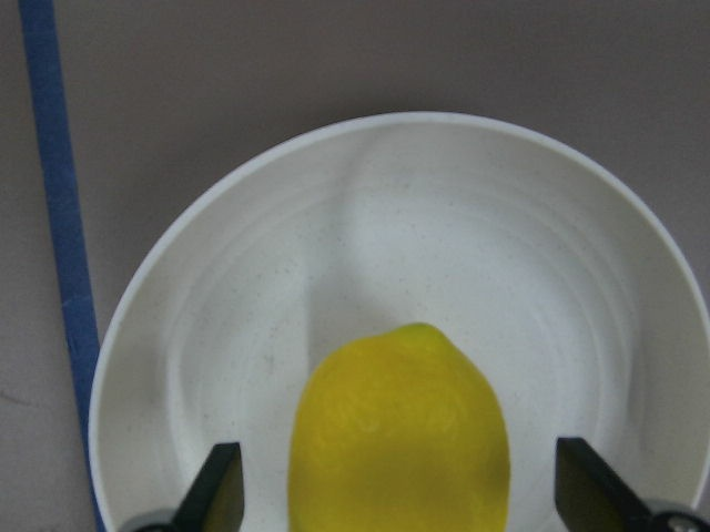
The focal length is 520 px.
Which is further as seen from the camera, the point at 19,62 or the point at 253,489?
the point at 253,489

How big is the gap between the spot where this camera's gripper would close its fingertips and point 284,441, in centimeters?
4.3

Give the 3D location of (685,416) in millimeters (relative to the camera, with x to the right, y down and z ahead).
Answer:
(111, 51, 174)

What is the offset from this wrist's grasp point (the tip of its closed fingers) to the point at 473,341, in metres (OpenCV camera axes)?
(0.029, -0.031, 0.021)

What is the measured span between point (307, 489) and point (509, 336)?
0.089 meters

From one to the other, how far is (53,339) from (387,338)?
0.115 metres

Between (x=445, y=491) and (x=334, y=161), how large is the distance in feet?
0.315

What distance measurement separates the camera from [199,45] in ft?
0.529

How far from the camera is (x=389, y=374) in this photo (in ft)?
0.425

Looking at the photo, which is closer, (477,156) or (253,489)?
(477,156)

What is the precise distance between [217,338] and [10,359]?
0.231ft

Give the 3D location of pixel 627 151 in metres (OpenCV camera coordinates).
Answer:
(0.094, -0.040, 0.179)

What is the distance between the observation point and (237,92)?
0.165m

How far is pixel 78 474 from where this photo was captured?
0.595 feet

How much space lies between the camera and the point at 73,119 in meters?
0.162

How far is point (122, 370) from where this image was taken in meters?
0.153

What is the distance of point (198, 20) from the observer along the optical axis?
0.525ft

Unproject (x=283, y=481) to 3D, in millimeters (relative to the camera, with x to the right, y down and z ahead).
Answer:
(-26, 77, 184)

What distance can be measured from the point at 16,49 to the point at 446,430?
168 mm

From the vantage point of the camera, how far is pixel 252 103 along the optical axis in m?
0.166

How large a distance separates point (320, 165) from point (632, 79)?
0.112 meters

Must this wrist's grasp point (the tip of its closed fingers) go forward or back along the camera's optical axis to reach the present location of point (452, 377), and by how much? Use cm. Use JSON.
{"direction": "back", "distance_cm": 2.9}

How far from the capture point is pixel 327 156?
153mm

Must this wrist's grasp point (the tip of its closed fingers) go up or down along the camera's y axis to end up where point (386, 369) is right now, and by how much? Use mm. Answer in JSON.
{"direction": "up", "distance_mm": 31}
